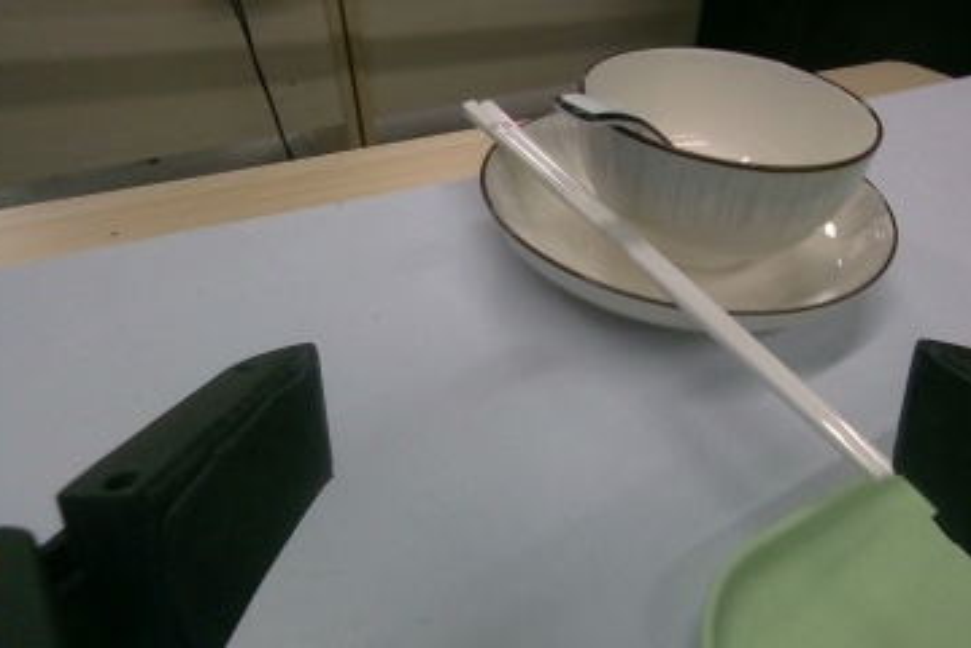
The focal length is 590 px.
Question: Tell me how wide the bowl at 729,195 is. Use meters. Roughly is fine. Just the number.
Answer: 0.10

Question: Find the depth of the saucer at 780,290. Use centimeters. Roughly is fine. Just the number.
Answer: 25

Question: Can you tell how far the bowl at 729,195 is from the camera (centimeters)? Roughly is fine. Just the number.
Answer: 19

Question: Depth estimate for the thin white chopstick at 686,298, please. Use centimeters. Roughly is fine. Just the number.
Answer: 19

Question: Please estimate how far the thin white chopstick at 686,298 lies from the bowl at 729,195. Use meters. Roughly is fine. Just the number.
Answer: 0.04

